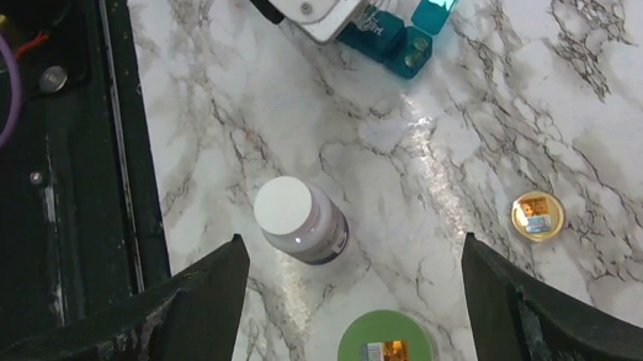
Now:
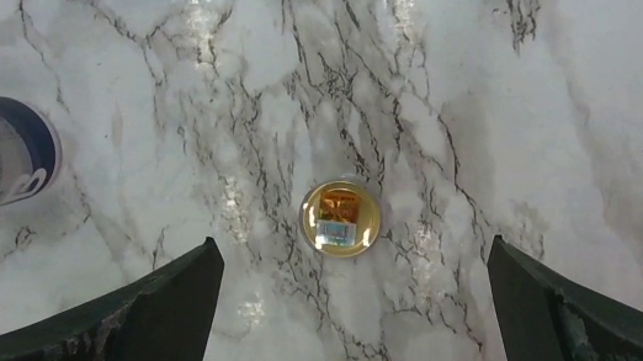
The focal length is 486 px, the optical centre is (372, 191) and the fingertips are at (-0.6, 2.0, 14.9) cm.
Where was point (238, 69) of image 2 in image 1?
[447, 154]
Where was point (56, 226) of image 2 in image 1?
[348, 278]
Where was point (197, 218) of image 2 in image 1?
[441, 248]
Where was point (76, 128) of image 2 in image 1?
[356, 213]
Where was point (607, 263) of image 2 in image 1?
out of view
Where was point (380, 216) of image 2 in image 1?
[562, 208]
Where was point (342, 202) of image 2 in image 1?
[536, 202]
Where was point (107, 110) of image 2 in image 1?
[374, 197]
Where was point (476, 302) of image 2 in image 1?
out of view
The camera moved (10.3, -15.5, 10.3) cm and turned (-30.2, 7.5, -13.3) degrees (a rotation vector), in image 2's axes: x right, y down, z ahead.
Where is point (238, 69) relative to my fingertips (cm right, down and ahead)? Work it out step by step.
Match in image 1: (447, 154)
Lens distortion: small
Corrected for the turn = (447, 154) rotated by (30.2, -7.5, 13.3) degrees = (432, -122)
Shift in x = 432 − 238 = 194 px
Pixels from centre = 432 − 372 = 60 px
Depth = (focal length × move right − pixels from centre × move ahead) / shift = (486 × 10.3 − 60 × 10.3) / 194 = (5005.8 − 618) / 194 = 4387.8 / 194 = 22.6 cm
Right of the camera = (x − centre x) × depth / focal length = (238 − 372) × 22.6 / 486 = -6.2 cm
Down from the camera = (y − centre y) × depth / focal length = (69 − 191) × 22.6 / 486 = -5.7 cm
Offset = (right, down, depth) − fingertips = (-6.2, -5.7, 22.6) − (-0.6, 2.0, 14.9) = (-5.6, -7.7, 7.7) cm
Is that point where the fingertips would close? no
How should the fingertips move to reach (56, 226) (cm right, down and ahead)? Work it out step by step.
Match in image 1: (348, 278)
Lens distortion: small
Corrected for the turn = (348, 278) rotated by (30.2, -7.5, 13.3) degrees = (290, -2)
Shift in x = 290 − 56 = 234 px
Pixels from centre = 290 − 372 = -82 px
Depth = (focal length × move right − pixels from centre × move ahead) / shift = (486 × 10.3 − (-82) × 10.3) / 234 = (5005.8 − (-844.6)) / 234 = 5850.4 / 234 = 25.0 cm
Right of the camera ≈ -16.5 cm
Down from the camera ≈ 1.8 cm
Offset = (right, down, depth) − fingertips = (-16.5, 1.8, 25.0) − (-0.6, 2.0, 14.9) = (-15.9, -0.2, 10.1) cm
Is that point where the fingertips would close? no
